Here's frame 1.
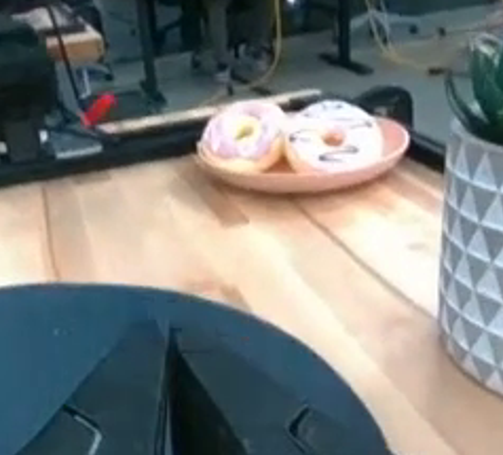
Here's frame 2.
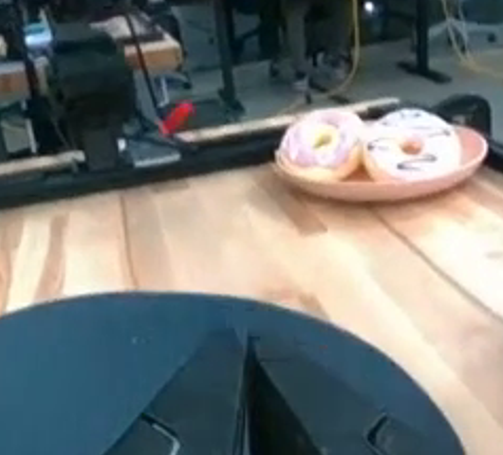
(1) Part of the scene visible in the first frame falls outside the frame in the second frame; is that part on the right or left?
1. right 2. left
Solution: 1
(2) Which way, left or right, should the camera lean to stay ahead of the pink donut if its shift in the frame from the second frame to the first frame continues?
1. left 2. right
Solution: 1
